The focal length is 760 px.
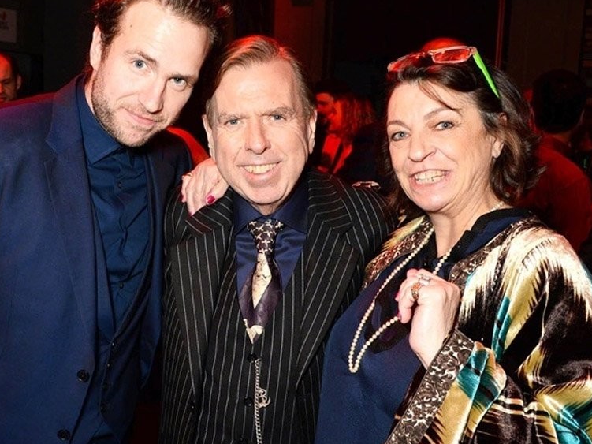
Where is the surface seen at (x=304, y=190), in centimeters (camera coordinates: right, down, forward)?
(3, -9, 227)

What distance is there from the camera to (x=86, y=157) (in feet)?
6.65

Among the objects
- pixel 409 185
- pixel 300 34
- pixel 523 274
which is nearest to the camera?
pixel 523 274

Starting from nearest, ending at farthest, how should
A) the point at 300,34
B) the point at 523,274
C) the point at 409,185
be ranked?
the point at 523,274 < the point at 409,185 < the point at 300,34

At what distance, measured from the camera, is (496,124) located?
1873 millimetres

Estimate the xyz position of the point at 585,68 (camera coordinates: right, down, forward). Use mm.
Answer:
(3455, -1838, 9235)

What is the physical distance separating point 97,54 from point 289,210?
693 mm

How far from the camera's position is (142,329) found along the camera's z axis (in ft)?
7.27

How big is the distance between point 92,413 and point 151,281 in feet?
1.30

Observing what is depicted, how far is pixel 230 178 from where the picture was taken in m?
2.14

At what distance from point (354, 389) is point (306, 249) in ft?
1.48

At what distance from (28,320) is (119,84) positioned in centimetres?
64

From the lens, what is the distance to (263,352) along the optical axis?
2.03m

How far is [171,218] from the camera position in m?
2.21

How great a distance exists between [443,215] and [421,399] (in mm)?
499

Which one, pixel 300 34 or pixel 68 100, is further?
pixel 300 34

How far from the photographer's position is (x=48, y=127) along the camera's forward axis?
77.2 inches

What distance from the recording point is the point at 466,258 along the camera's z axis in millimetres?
1755

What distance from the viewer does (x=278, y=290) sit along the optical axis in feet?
6.88

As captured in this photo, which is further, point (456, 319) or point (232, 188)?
point (232, 188)

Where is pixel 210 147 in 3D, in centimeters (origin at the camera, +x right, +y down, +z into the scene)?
(-26, -22, 224)

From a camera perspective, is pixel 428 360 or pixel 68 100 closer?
pixel 428 360

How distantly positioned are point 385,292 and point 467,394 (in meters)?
0.41
